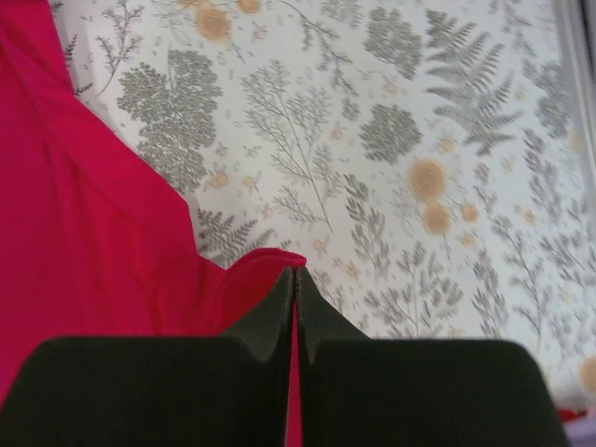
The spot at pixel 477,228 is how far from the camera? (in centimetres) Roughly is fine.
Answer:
Close to 37 centimetres.
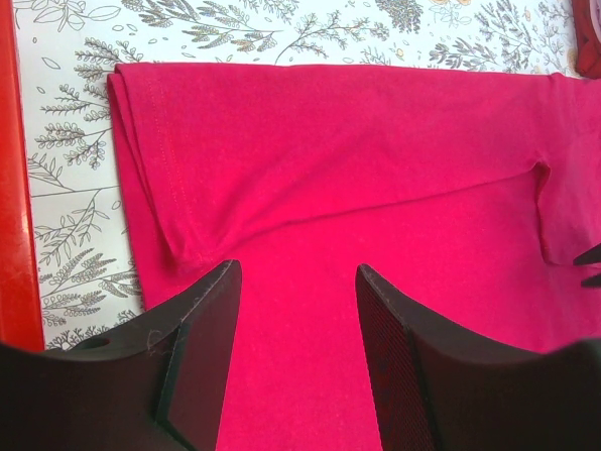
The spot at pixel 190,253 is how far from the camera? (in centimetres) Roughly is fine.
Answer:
Close to 24 centimetres.
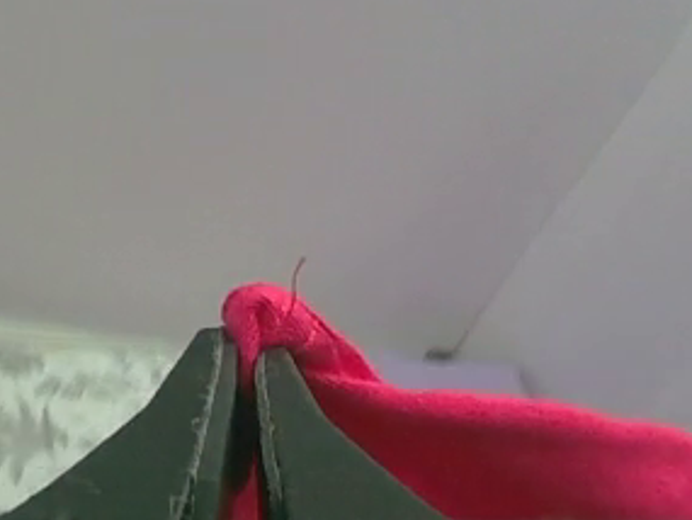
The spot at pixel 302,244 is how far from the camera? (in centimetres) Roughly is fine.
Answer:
Close to 99 centimetres.
